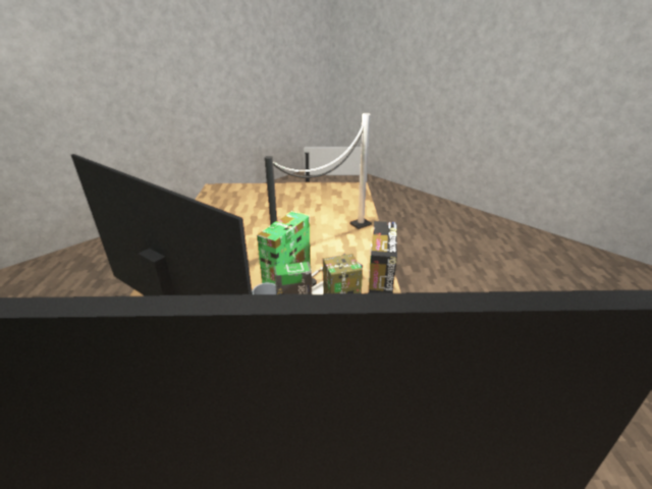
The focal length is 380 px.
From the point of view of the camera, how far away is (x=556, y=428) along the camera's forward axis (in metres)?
0.304

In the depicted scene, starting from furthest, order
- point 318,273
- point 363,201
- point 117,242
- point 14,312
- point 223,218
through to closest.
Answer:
point 363,201, point 318,273, point 117,242, point 223,218, point 14,312

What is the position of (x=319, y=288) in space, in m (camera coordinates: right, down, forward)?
(-0.020, 0.131, 1.114)

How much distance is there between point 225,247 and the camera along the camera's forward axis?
2.001ft

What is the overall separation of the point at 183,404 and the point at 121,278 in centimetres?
79.9

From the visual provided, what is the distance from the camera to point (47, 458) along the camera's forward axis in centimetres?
31.2

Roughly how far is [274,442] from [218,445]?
0.150 feet

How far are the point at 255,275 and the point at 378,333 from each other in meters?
0.966

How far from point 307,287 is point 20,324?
0.683 meters

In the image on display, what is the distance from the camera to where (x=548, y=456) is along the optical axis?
1.066 feet

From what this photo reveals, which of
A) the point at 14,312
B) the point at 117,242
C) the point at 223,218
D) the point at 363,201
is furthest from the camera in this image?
the point at 363,201

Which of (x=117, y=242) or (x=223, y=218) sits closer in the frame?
(x=223, y=218)

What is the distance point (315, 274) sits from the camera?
3.841ft

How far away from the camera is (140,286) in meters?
0.909

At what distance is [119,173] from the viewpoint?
2.368 feet

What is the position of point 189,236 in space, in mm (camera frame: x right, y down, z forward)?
(-240, -13, 664)

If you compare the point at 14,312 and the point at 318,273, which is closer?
the point at 14,312

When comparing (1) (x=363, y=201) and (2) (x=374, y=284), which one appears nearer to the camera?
(2) (x=374, y=284)

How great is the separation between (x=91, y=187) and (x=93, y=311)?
0.720m

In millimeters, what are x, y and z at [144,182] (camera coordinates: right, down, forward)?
(-329, -111, 681)

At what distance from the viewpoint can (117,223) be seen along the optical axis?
2.718ft

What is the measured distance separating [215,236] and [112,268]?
517mm

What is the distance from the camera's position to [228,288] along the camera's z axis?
661mm
